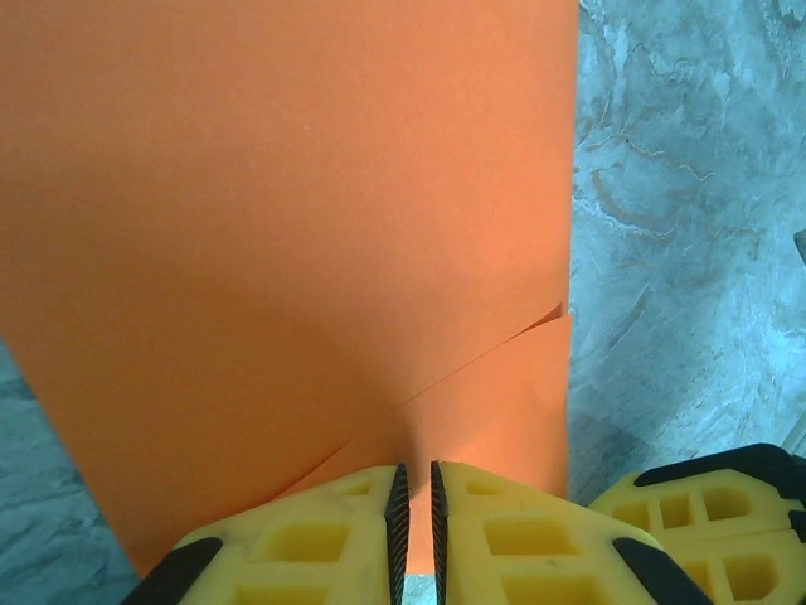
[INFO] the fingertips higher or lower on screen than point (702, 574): Higher
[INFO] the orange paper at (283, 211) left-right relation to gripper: Left
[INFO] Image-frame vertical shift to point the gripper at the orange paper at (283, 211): Up
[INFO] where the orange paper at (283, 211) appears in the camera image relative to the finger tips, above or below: Above
